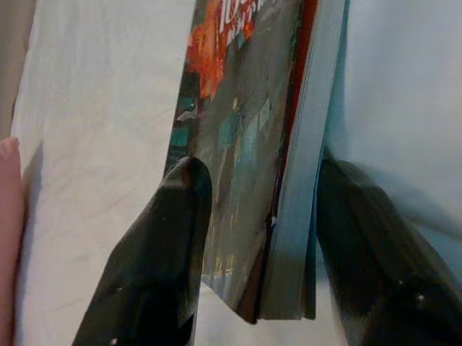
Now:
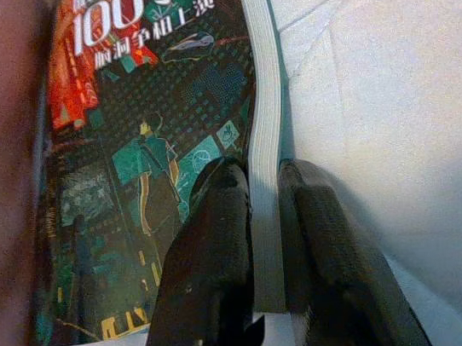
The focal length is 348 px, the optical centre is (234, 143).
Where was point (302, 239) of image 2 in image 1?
on the gripper
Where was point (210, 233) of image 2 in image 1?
on the gripper
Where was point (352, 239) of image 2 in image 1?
on the gripper
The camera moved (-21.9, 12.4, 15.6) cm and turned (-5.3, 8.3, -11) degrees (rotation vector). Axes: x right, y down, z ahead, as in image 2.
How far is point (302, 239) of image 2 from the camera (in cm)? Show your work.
Match in image 1: it moves with the camera, so can't triangulate
Estimated depth ≈ 6.9 cm
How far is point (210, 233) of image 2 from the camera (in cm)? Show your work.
Match in image 1: it moves with the camera, so can't triangulate
Estimated depth ≈ 6.6 cm
